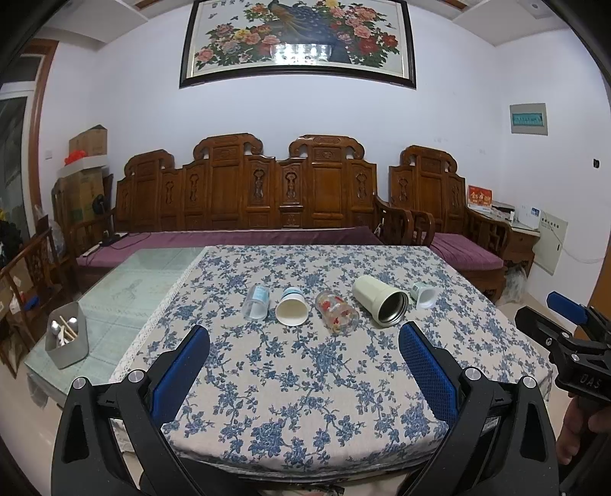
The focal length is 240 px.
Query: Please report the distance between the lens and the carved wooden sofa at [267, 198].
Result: 5.1 feet
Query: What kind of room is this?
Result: It looks like a living room with white walls and carved wooden seating.
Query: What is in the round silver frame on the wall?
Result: The frame is dark and rectangular, with a peacock and flowers.
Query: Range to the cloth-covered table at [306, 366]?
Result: 1.3 feet
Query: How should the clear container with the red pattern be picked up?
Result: Grip it gently around its sides and lift it slowly so it doesn't roll or get crushed.
